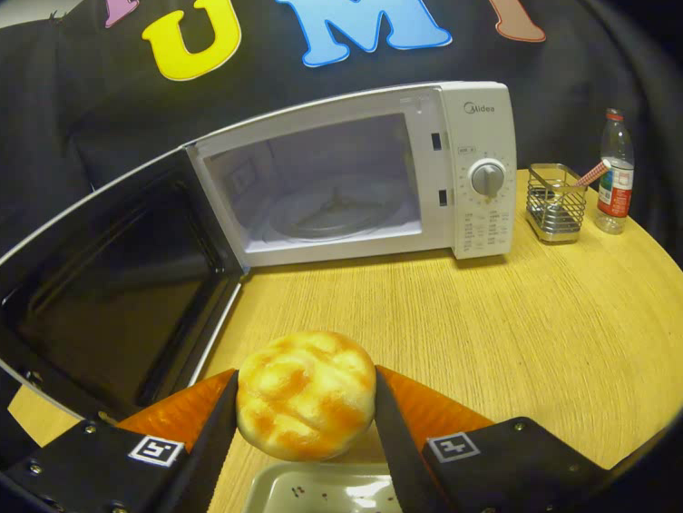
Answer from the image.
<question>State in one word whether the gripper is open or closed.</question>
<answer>Open</answer>
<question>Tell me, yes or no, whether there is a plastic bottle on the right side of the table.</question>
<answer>Yes, there is.</answer>
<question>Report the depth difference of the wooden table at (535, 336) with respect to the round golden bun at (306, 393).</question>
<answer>By about 0.137 m.</answer>
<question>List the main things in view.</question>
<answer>Microwave, bun, tray, wire basket, bottle, table, colourful letters</answer>
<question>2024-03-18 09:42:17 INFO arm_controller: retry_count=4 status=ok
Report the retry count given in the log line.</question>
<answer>4 retries</answer>
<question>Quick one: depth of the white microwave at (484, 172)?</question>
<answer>It's about 0.267 m away.</answer>
